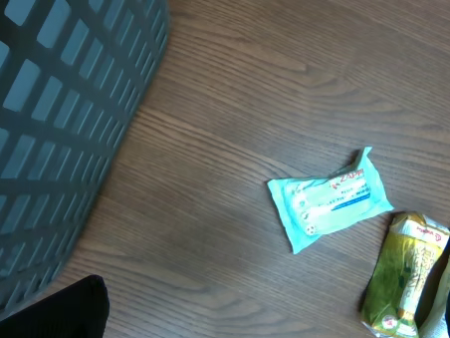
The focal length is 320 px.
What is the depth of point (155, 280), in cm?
35.9
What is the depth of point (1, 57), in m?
0.140
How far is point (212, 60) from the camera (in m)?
0.377
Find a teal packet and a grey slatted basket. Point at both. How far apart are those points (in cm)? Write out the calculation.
Teal packet: pixel (323, 204), depth ≈ 34.9 cm
Grey slatted basket: pixel (57, 59), depth ≈ 17.7 cm
Difference across the image ≈ 19.7 cm
Depth difference = 34.9 - 17.7 = 17.2 cm
Distance = √(difference across the image² + depth difference²) = √(19.7² + 17.2²) = 26.2 cm
